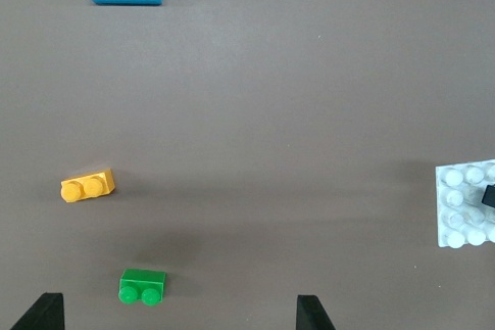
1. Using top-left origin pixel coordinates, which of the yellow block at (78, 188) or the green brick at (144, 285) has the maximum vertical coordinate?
the green brick
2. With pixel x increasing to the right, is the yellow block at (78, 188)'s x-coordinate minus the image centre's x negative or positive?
negative
